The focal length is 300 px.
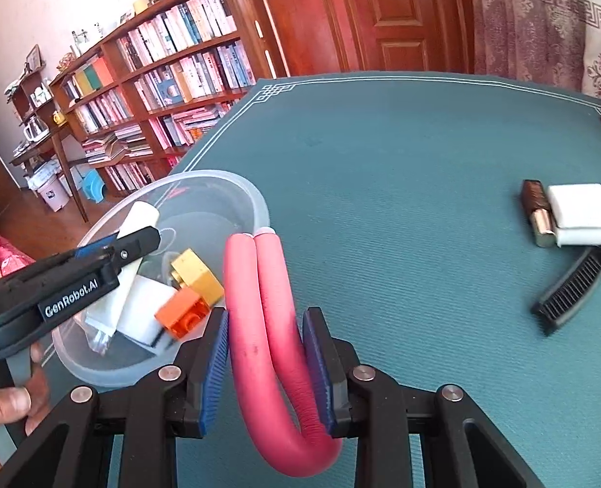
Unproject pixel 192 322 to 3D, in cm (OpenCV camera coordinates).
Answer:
(-6.9, 5.1, 18.0)

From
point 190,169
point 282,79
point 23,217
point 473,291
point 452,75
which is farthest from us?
point 23,217

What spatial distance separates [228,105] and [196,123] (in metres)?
0.231

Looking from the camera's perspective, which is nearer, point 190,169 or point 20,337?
point 20,337

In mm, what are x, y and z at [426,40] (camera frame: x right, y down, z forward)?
(496, -744, 852)

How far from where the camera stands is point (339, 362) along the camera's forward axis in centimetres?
8.5

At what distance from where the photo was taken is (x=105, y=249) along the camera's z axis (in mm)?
144

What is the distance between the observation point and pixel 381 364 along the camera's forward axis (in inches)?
6.38

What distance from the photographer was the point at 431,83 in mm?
395

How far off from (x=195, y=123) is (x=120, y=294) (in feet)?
4.566

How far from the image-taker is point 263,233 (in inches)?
5.99

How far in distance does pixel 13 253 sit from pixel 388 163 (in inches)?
62.72

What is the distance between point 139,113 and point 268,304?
5.396 feet

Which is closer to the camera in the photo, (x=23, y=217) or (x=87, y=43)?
(x=87, y=43)

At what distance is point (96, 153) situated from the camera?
164.9cm

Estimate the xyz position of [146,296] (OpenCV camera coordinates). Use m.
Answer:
(-0.111, 0.039, 0.194)

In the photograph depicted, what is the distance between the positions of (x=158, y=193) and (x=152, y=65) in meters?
1.244

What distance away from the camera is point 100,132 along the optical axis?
155.4 cm

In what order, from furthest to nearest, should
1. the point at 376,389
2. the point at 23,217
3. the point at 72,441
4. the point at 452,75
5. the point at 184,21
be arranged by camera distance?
the point at 23,217, the point at 184,21, the point at 452,75, the point at 376,389, the point at 72,441

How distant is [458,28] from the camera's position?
0.765 m

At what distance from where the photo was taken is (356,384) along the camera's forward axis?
7.6cm

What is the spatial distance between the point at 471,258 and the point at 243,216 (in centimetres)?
18.5

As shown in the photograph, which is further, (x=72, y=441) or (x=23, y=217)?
(x=23, y=217)
